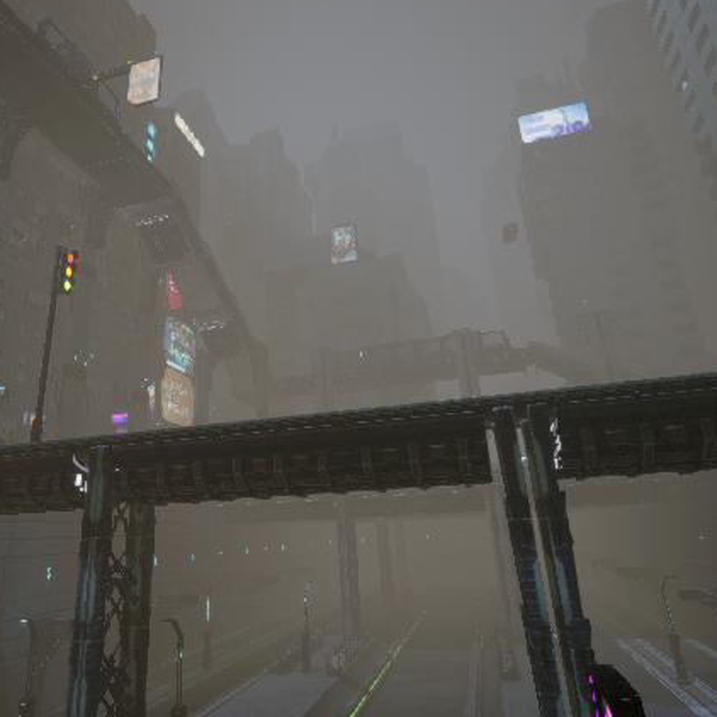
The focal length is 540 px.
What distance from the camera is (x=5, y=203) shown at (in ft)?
145

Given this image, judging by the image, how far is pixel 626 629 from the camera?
2003 inches

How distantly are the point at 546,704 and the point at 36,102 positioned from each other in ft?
141

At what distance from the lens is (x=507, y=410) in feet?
52.1

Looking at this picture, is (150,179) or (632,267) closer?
(150,179)

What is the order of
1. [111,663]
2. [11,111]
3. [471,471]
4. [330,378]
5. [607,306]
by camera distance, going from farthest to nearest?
[607,306], [330,378], [11,111], [111,663], [471,471]

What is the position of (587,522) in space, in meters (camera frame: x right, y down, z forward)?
(32.37, 23.45, 83.48)

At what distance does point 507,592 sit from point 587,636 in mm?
35135

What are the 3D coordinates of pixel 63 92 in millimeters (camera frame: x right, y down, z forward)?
(-20430, -18395, 34901)

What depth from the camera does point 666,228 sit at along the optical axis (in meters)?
77.3

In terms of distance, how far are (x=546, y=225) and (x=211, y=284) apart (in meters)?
51.7

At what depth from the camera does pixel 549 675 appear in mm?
13982

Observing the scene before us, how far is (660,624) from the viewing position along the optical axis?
174ft

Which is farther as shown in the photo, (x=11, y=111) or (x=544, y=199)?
(x=544, y=199)

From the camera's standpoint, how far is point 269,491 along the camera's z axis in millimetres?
16905

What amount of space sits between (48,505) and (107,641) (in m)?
22.7

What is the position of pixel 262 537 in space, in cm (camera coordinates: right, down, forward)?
(-1157, 2088, 6377)

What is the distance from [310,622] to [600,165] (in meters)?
72.6

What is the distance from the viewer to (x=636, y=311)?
2977 inches

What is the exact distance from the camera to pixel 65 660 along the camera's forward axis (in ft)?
104

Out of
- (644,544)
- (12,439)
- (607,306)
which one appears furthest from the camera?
(607,306)

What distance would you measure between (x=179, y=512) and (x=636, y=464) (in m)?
40.3

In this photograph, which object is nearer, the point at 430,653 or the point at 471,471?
the point at 471,471
